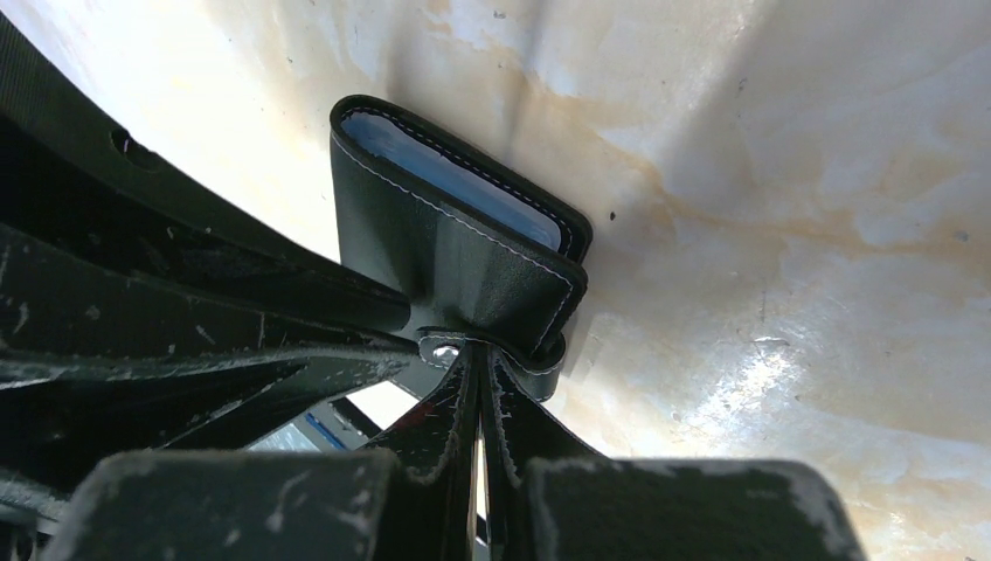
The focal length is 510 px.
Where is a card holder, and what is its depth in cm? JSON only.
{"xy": [459, 234], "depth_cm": 12.5}
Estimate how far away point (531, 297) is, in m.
0.125
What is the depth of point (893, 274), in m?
0.083
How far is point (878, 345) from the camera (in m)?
0.091
